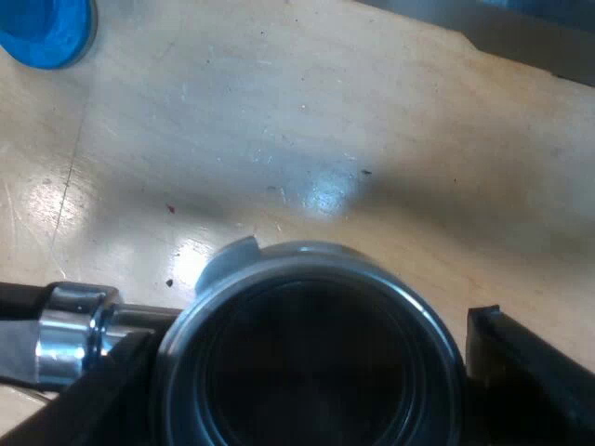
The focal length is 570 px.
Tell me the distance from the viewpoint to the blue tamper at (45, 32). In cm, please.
Approx. 26.7 cm.
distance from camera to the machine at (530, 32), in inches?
Approx. 8.6 in.
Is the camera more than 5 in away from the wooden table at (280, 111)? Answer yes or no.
Yes.
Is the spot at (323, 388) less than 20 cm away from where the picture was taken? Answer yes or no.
Yes.
